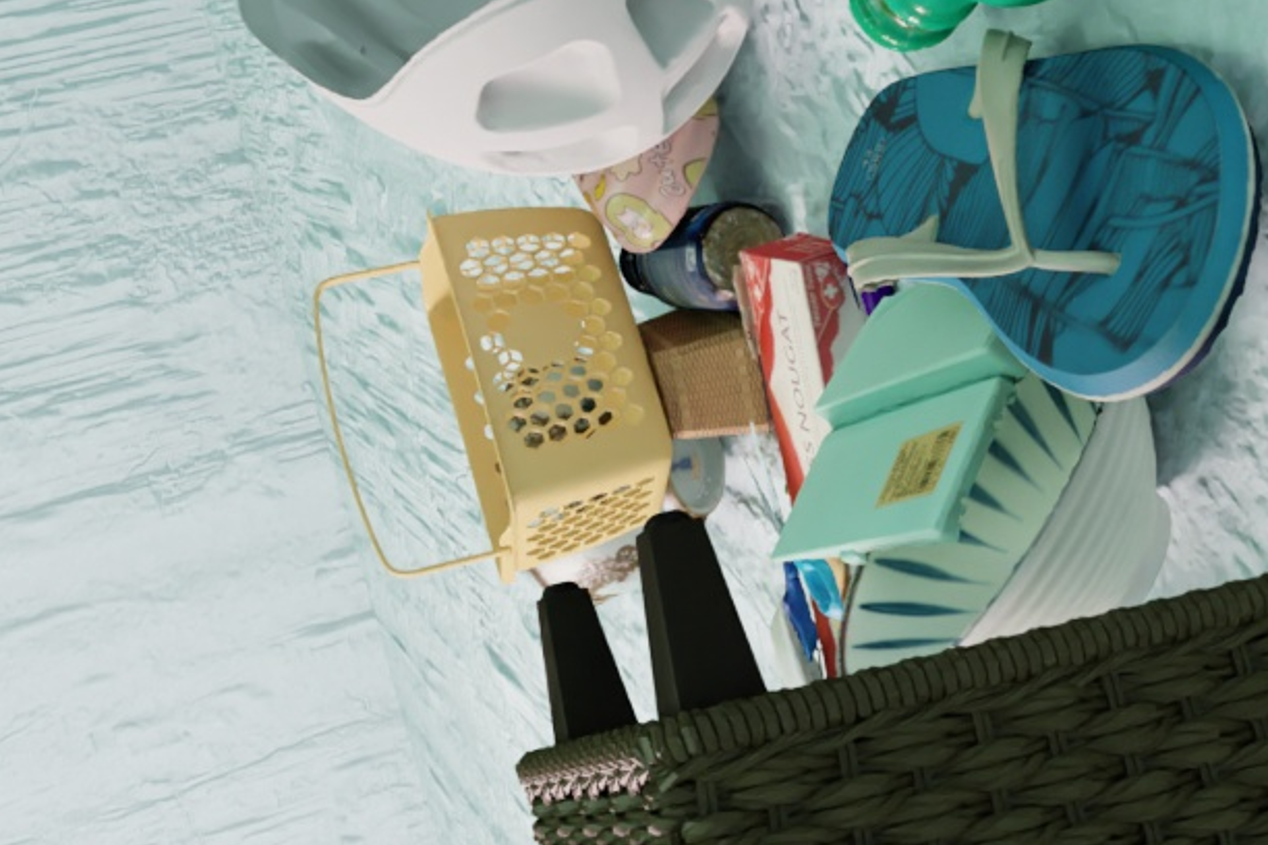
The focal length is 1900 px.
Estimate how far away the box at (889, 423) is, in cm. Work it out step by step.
Edge pixels: (946, 284), (814, 559)
Physical span across the view ~ 12.5 cm
Apparent span = sqrt((946 - 814)**2 + (559 - 284)**2) = 305 px
Depth = focal length * physical span / apparent span = 1900 * 12.5 / 305 = 77.9 cm
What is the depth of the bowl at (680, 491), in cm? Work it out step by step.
Edge pixels: (685, 359), (552, 585)
Physical span across the view ~ 16.0 cm
Apparent span = sqrt((685 - 552)**2 + (585 - 359)**2) = 262 px
Depth = focal length * physical span / apparent span = 1900 * 16.0 / 262 = 116.0 cm
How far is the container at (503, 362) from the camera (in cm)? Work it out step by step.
Edge pixels: (431, 218), (546, 564)
Physical span across the view ~ 20.0 cm
Apparent span = sqrt((546 - 431)**2 + (564 - 218)**2) = 365 px
Depth = focal length * physical span / apparent span = 1900 * 20.0 / 365 = 104.1 cm
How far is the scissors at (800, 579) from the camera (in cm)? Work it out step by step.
Edge pixels: (780, 445), (817, 677)
Physical span across the view ~ 12.2 cm
Apparent span = sqrt((817 - 780)**2 + (677 - 445)**2) = 235 px
Depth = focal length * physical span / apparent span = 1900 * 12.2 / 235 = 98.6 cm
